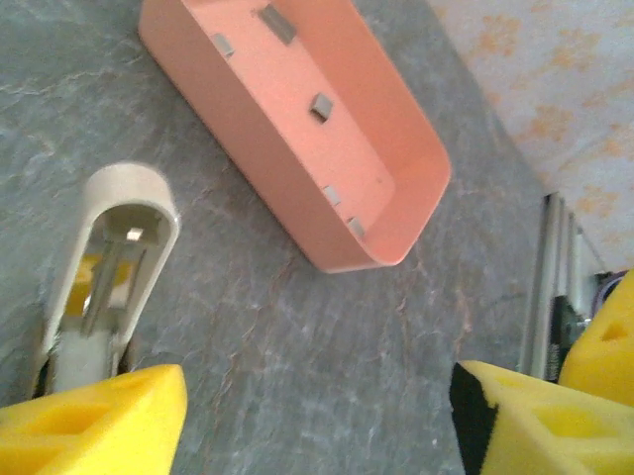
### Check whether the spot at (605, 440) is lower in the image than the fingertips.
yes

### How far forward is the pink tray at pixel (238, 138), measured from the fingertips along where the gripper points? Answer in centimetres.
about 11.8 centimeters

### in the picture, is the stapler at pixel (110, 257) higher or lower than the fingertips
higher

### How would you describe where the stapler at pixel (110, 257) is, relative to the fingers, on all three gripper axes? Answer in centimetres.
left by 5.5 centimeters, up by 2.3 centimeters, forward by 2.0 centimeters

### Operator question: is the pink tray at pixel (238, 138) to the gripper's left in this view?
yes

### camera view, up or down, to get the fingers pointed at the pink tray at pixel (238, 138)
up

